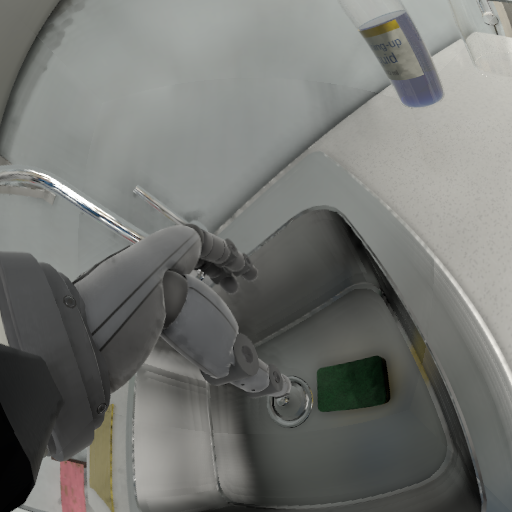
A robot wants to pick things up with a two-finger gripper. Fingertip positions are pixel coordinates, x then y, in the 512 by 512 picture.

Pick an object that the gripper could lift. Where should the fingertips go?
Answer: [[352, 356], [357, 415]]

